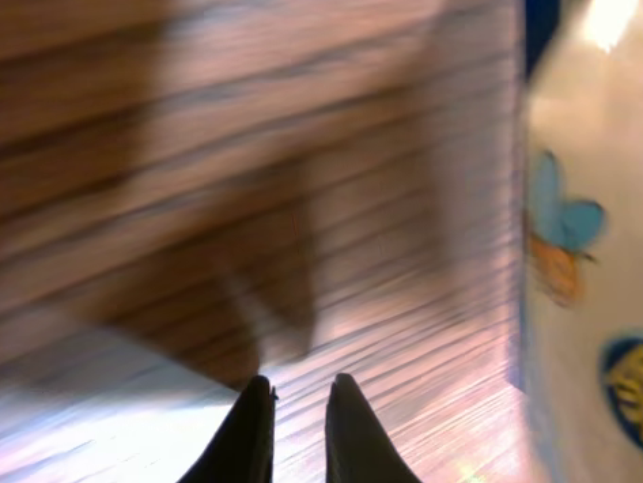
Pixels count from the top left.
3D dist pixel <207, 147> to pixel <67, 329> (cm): 4
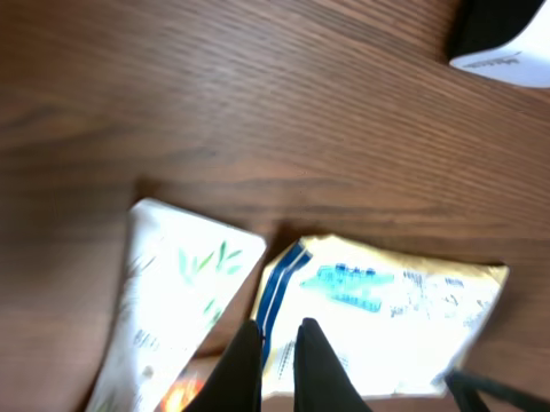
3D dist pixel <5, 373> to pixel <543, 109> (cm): 41
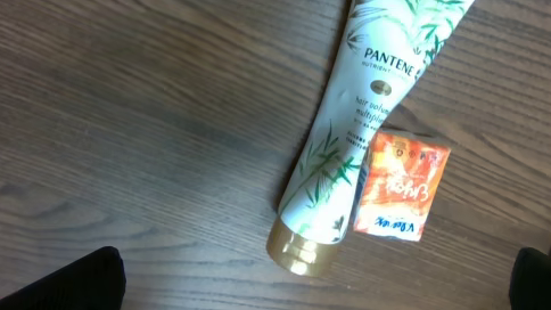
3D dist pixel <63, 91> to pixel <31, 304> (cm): 21
